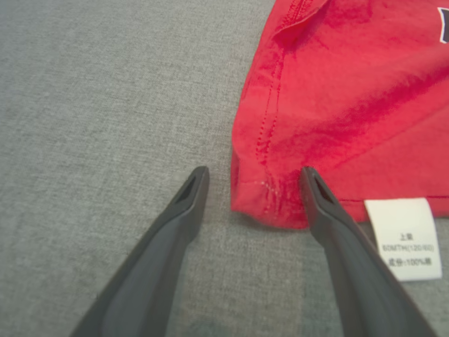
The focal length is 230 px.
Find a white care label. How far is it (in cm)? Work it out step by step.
Location: (400, 216)
Endpoints: (397, 199), (411, 280)
Size in pixels = sqrt((411 - 397)^2 + (280 - 199)^2) = 82 px
True size ≈ 3.2 cm
Distance from the camera = focal length * true size / size in pixels = 230 * 3.2 / 82 = 9.0 cm
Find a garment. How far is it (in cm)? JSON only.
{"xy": [394, 98], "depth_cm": 12.9}
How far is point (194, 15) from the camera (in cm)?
17.5
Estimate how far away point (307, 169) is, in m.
0.10
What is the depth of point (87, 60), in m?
0.14
